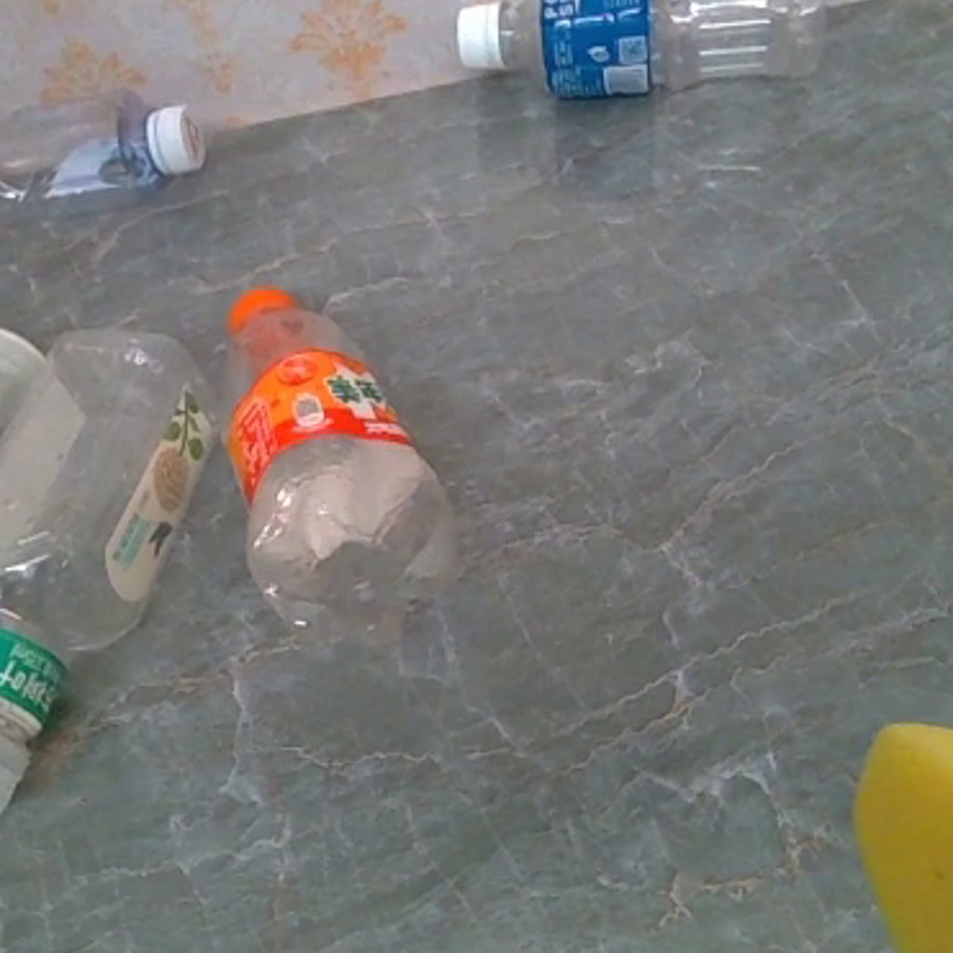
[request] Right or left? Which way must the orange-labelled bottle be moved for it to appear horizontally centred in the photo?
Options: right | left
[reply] right
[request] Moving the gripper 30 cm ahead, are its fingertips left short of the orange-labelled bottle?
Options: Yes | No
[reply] No
